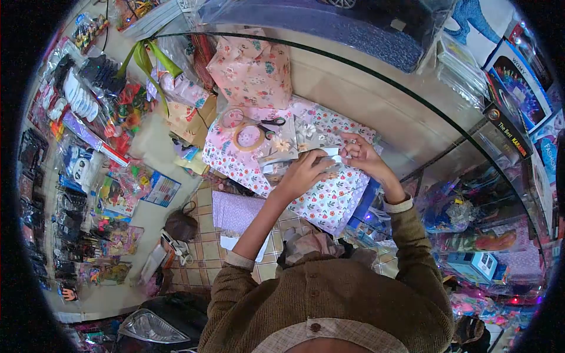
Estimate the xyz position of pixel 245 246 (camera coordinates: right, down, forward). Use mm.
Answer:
(-113, 167, 387)

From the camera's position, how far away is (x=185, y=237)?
1.315 meters

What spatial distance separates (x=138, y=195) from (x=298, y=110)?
1114 millimetres

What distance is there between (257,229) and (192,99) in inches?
13.20

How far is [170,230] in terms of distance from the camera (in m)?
1.268

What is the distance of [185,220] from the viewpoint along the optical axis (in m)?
1.382

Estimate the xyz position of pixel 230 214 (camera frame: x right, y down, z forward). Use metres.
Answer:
(-0.503, 0.314, 1.347)

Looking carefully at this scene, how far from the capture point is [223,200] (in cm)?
135.1

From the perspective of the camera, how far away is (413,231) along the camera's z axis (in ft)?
1.134

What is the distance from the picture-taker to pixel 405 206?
1.193 feet

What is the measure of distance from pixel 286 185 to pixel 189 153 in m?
0.854

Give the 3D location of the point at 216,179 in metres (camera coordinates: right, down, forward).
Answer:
(-0.620, 0.037, 1.348)

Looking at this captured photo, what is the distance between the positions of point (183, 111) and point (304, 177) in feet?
2.820

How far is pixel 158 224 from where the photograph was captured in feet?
3.887

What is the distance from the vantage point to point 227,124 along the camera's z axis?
566 mm

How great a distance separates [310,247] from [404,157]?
42.8cm

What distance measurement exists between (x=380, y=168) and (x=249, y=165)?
36.2 centimetres

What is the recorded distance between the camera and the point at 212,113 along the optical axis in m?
0.900
